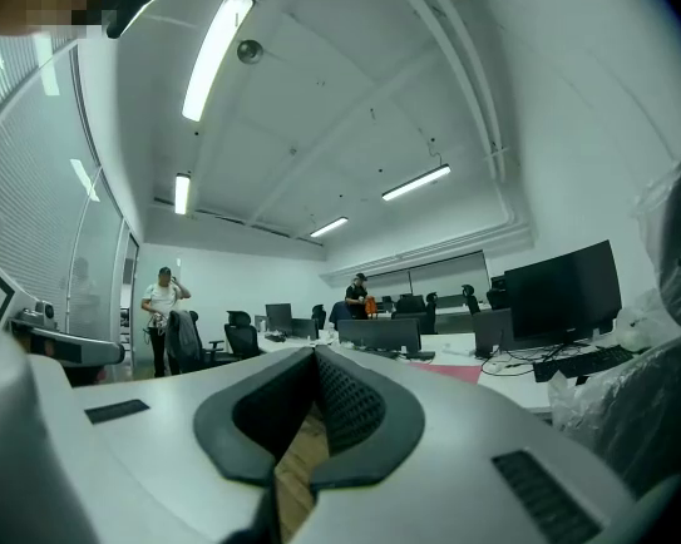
1. Tell me the distance from the viewpoint to point (187, 255). Answer in cm. Answer in JSON.
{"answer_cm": 339}
2. Depth check: which is nearer the camera, point (350, 207) or point (409, 137)? Answer in JSON.
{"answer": "point (409, 137)"}
3. Pick the farther one: point (399, 199) or point (439, 127). Answer in JSON.
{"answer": "point (399, 199)"}
4. Give the depth of point (250, 308) relative to the camera. Answer in cm. Answer in JSON.
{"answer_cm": 423}
5. What's the distance to point (143, 277) from the camera position? Answer in cm. Answer in JSON.
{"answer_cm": 262}
6. What is the direct line distance between point (143, 277) and point (399, 199)? Answer in cm. Answer in JSON.
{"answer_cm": 581}
